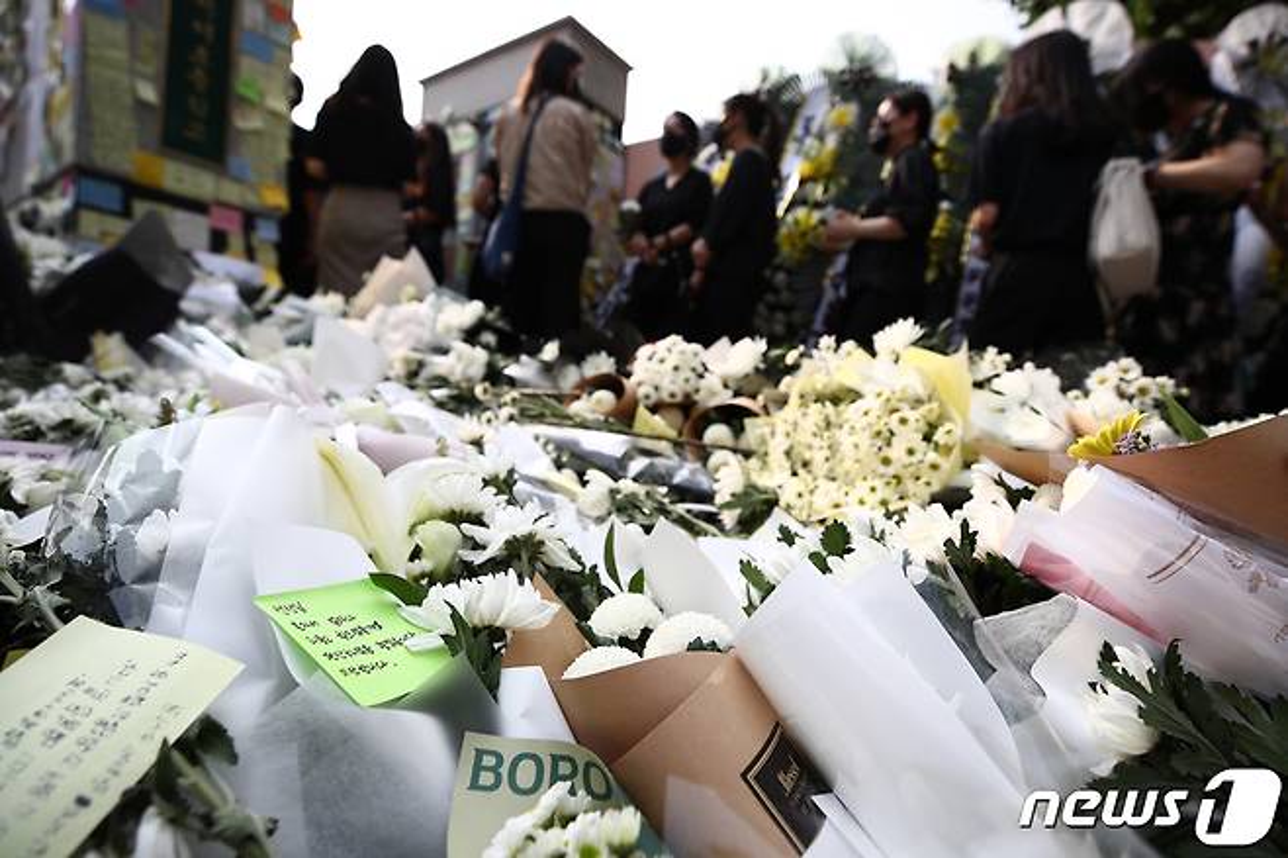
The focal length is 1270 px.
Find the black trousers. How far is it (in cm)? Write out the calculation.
Pixel: (549, 275)
Opposite edges: (537, 335), (558, 212)
Apparent span = √((558 − 537)² + (335 − 212)²) = 125 px
Physical span ≈ 38.3 cm
Depth = focal length × physical span / apparent span = 1270 × 38.3 / 125 = 389.1 cm
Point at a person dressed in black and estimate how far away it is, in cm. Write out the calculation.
Pixel: (1191, 224)
Opposite edges: (1183, 40), (1198, 416)
Apparent span = √((1198 − 1183)² + (416 − 40)²) = 376 px
Physical span ≈ 97.4 cm
Depth = focal length × physical span / apparent span = 1270 × 97.4 / 376 = 329.0 cm
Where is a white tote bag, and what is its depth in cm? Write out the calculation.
Pixel: (1124, 234)
Opposite edges: (1122, 159), (1124, 304)
Apparent span = √((1124 − 1122)² + (304 − 159)²) = 145 px
Physical span ≈ 36.2 cm
Depth = focal length × physical span / apparent span = 1270 × 36.2 / 145 = 317.1 cm
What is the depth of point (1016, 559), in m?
1.323
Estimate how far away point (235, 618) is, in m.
1.226
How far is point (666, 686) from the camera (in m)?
1.182
